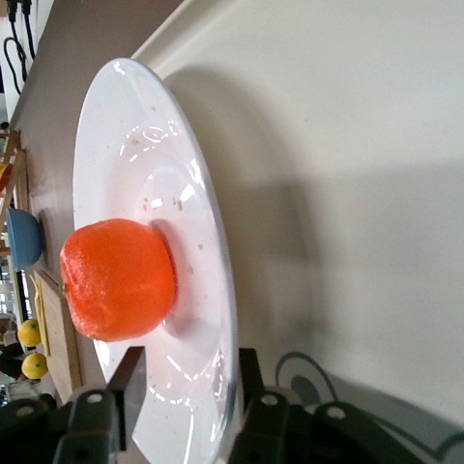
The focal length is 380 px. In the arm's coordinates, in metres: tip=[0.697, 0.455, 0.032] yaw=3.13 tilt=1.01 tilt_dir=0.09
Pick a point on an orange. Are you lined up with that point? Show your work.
Orange: at (115, 280)
Going straight down, the gripper lands at: (234, 354)
Offset right in the picture ≈ -0.051 m
Offset up in the picture ≈ 0.030 m
Picture right, in the arm's axes = (cos(yaw), sin(yaw)) = (cos(3.13), sin(3.13)) = (-1.000, 0.012)
Picture up, in the arm's axes = (-sin(yaw), cos(yaw)) = (-0.012, -1.000)
Move = offset right × picture right + offset up × picture up = -0.051 × (-1.000, 0.012) + 0.030 × (-0.012, -1.000) = (0.051, -0.031) m
Target = tip + move = (0.697, 0.455) + (0.051, -0.031) = (0.748, 0.424) m
Length of the move = √(0.051² + (-0.031)²) = 0.060 m
Lined up (within 0.02 m)? 0.060 ≥ 0.02, so no
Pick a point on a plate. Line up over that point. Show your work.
Plate: at (136, 135)
Going straight down, the gripper lands at: (234, 354)
Offset right in the picture ≈ -0.074 m
Offset up in the picture ≈ 0.103 m
Picture right, in the arm's axes = (cos(yaw), sin(yaw)) = (cos(3.13), sin(3.13)) = (-1.000, 0.012)
Picture up, in the arm's axes = (-sin(yaw), cos(yaw)) = (-0.012, -1.000)
Move = offset right × picture right + offset up × picture up = -0.074 × (-1.000, 0.012) + 0.103 × (-0.012, -1.000) = (0.073, -0.104) m
Target = tip + move = (0.697, 0.455) + (0.073, -0.104) = (0.770, 0.351) m
Length of the move = √(0.073² + (-0.104)²) = 0.127 m
Lined up before moving (within 0.02 m)? 0.127 ≥ 0.02, so no
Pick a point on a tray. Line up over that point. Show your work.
Tray: at (369, 193)
Going straight down, the gripper lands at: (234, 354)
Offset right in the picture ≈ 0.065 m
Offset up in the picture ≈ 0.081 m
Picture right, in the arm's axes = (cos(yaw), sin(yaw)) = (cos(3.13), sin(3.13)) = (-1.000, 0.012)
Picture up, in the arm's axes = (-sin(yaw), cos(yaw)) = (-0.012, -1.000)
Move = offset right × picture right + offset up × picture up = 0.065 × (-1.000, 0.012) + 0.081 × (-0.012, -1.000) = (-0.066, -0.080) m
Target = tip + move = (0.697, 0.455) + (-0.066, -0.080) = (0.631, 0.375) m
Length of the move = √((-0.066)² + (-0.080)²) = 0.104 m
Lined up before moving (within 0.02 m)? 0.104 ≥ 0.02, so no
